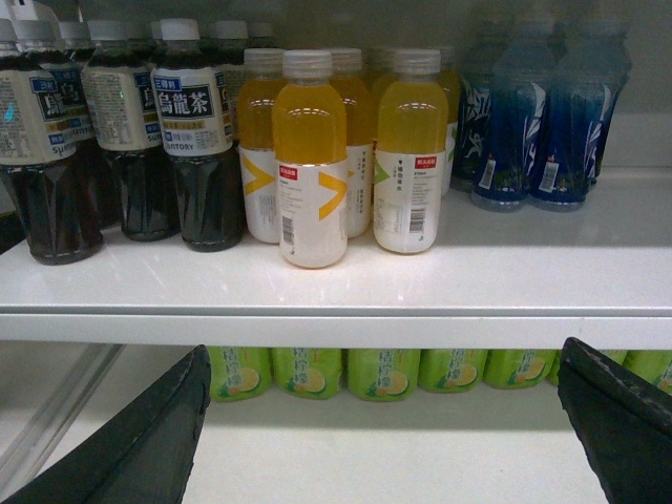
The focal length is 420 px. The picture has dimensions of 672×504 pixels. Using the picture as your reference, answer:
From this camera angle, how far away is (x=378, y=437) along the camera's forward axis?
0.543 meters

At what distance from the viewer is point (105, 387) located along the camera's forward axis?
62.2 centimetres

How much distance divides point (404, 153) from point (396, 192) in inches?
1.45

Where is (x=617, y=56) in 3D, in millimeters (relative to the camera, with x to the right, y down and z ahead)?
(323, -246, 491)

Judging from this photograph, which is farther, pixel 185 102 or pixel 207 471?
pixel 207 471

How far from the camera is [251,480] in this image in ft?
1.619

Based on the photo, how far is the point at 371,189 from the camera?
1.416ft

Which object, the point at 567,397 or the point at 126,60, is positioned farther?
the point at 126,60

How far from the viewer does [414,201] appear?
393 mm

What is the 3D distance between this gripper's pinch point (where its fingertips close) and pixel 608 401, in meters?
0.047

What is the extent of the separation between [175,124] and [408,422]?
455 mm

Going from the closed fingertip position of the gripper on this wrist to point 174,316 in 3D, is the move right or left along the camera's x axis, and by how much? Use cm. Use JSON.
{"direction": "left", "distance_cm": 15.1}

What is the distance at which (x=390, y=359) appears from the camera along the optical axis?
55.0cm

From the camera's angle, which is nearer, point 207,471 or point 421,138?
point 421,138

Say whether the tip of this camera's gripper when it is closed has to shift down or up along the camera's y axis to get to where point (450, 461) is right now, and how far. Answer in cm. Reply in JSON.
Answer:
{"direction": "down", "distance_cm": 22.1}

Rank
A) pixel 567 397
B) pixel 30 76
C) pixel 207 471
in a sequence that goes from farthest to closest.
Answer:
pixel 207 471, pixel 30 76, pixel 567 397

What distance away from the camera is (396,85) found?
1.210 feet

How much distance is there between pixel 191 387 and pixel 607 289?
15.69 inches

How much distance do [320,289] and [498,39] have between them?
388mm

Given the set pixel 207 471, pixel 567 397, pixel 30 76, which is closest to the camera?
pixel 567 397

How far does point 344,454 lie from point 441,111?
411 millimetres

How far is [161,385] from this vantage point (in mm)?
84

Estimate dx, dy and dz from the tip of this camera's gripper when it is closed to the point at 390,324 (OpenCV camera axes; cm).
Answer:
(2.9, 2.8, 25.0)

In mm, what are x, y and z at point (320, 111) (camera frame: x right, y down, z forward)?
(-19, -122, 337)

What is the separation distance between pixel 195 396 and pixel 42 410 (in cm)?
65.8

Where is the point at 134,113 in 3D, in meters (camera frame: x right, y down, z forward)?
(-0.195, -0.140, 0.389)

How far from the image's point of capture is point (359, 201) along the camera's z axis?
0.426 metres
